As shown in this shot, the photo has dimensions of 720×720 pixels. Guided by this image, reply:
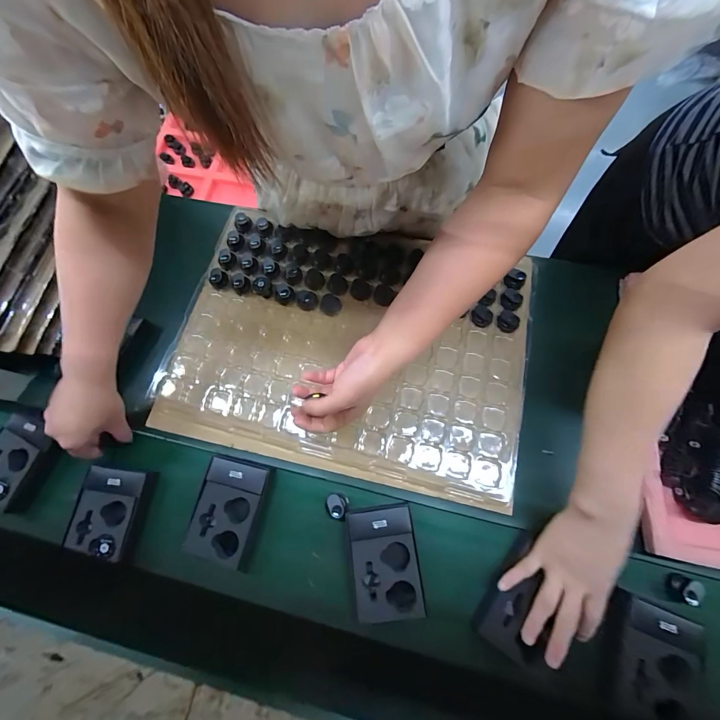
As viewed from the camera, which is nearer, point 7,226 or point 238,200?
point 7,226

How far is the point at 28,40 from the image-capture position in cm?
17.6

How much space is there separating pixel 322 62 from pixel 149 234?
0.941 feet

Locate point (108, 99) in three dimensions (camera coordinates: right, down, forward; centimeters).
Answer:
(-16.5, -17.1, 22.0)

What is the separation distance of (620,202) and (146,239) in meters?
0.606

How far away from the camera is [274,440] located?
1.494 ft

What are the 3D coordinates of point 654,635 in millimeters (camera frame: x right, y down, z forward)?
(329, 307, 374)

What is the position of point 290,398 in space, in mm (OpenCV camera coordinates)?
(-99, 55, 475)

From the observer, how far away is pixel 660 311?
28.5cm

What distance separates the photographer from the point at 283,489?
1.521 ft

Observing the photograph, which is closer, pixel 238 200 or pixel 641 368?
pixel 641 368

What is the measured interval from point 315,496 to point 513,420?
0.951 ft

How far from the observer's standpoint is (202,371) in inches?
19.54

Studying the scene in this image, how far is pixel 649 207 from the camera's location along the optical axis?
43.7 cm

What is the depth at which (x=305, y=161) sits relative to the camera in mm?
251

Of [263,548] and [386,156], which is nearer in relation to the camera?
[386,156]

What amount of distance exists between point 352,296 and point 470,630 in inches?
18.09

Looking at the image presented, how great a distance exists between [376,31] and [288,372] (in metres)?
0.387

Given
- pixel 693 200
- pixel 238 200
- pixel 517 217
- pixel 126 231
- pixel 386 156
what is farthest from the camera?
pixel 238 200

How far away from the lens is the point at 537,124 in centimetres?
23.9

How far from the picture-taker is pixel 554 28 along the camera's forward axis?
180mm

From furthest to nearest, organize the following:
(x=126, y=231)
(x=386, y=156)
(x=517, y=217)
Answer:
(x=126, y=231) → (x=517, y=217) → (x=386, y=156)

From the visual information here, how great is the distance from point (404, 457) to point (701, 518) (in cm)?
35.1
